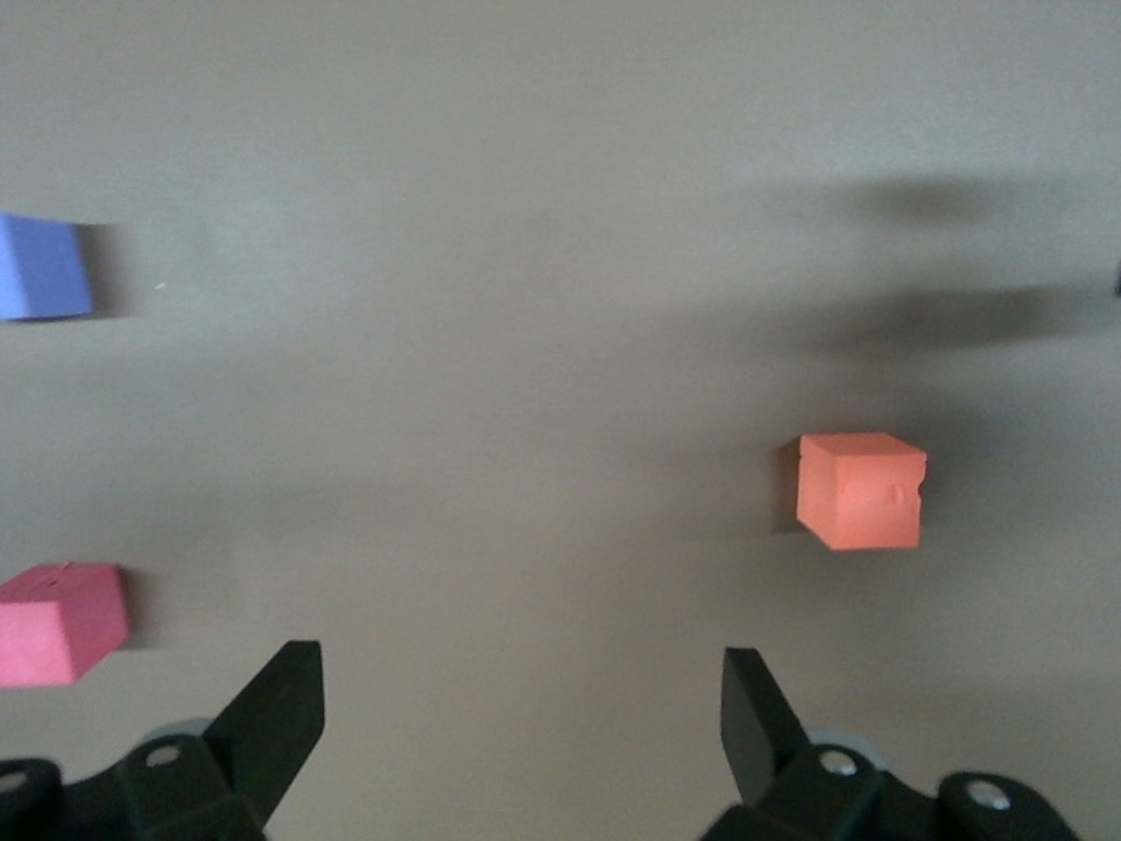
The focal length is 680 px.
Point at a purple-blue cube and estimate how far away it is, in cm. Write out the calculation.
Location: (39, 268)
Edges: (48, 219), (48, 319)
Apparent size = 319 - 219 = 100 px
Real size ≈ 6.3 cm
Distance from the camera = focal length * real size / apparent size = 680 * 6.3 / 100 = 42.8 cm
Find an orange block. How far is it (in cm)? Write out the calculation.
Location: (860, 491)
Edges: (797, 491), (920, 491)
Apparent size = 920 - 797 = 123 px
Real size ≈ 7.8 cm
Distance from the camera = focal length * real size / apparent size = 680 * 7.8 / 123 = 43.1 cm
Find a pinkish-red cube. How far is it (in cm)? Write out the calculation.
Location: (58, 622)
Edges: (62, 565), (66, 684)
Apparent size = sqrt((66 - 62)^2 + (684 - 565)^2) = 119 px
Real size ≈ 8.4 cm
Distance from the camera = focal length * real size / apparent size = 680 * 8.4 / 119 = 48.0 cm
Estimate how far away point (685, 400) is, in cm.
47.2
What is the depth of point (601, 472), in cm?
48.2
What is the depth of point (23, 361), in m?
0.458
